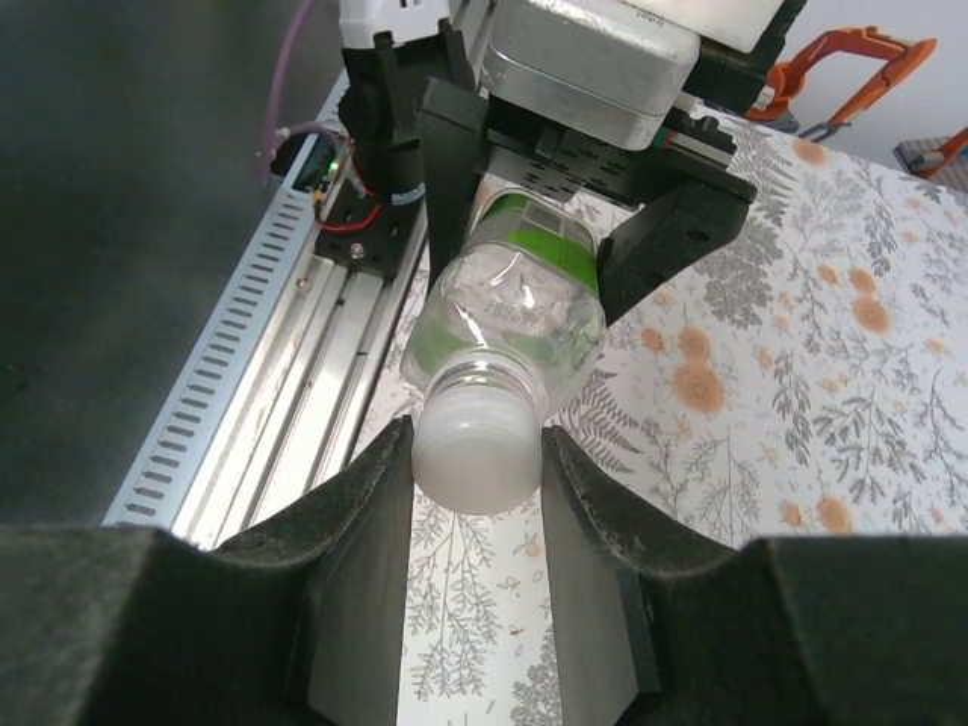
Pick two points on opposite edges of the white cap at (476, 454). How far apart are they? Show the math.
Actual size ~ 3.1 cm
Edges: (476, 386), (476, 513)
Size in the image = 513 - 386 = 127 px
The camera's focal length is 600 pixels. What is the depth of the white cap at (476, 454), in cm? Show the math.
Depth = focal length * actual size / size in the image = 600 * 3.1 / 127 = 14.6 cm
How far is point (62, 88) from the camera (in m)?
0.516
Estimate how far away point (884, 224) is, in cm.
64.1
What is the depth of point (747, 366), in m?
0.518
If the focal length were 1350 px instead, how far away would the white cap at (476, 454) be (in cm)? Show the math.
Depth = focal length * actual size / size in the image = 1350 * 3.1 / 127 = 33.0 cm
